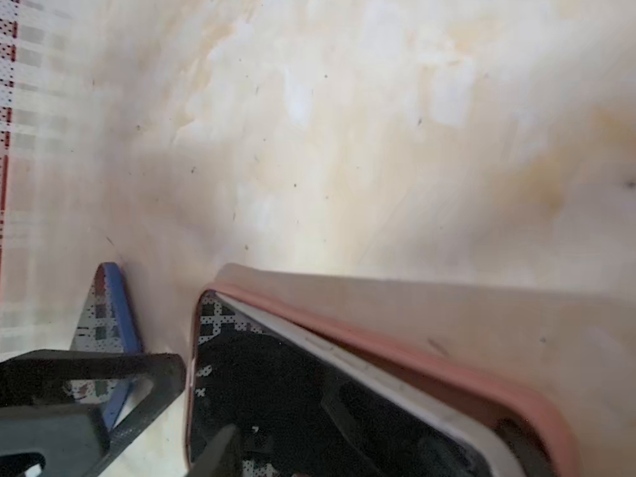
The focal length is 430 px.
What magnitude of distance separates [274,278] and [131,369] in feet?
0.293

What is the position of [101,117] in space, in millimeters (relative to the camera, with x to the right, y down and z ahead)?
(-151, -81, 317)

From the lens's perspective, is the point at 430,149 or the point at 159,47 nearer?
the point at 430,149

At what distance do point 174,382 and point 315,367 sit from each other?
4.29 inches

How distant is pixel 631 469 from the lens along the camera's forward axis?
0.261 ft

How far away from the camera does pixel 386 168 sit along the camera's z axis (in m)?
0.124

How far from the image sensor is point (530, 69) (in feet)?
0.304

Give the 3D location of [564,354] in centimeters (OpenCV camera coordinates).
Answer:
(5.3, 2.3, 8.8)

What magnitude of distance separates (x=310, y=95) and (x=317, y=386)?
90 mm

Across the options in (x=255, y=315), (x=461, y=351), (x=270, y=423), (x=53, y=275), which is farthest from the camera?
(x=53, y=275)

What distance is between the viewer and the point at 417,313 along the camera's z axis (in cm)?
11.6

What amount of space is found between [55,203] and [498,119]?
400 mm

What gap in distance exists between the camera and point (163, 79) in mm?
242

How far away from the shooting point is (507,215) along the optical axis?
97 mm

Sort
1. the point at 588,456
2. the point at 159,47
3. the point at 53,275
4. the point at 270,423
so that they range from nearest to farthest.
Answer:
the point at 588,456
the point at 270,423
the point at 159,47
the point at 53,275

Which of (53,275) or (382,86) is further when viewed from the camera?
(53,275)

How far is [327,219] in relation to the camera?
14.2 centimetres

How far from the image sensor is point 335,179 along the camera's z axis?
0.140 meters

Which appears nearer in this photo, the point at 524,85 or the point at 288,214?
the point at 524,85

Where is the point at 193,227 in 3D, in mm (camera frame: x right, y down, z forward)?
(-57, -5, 209)

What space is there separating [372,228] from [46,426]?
0.352 ft

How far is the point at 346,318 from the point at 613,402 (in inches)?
2.90

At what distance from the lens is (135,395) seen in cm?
21.6
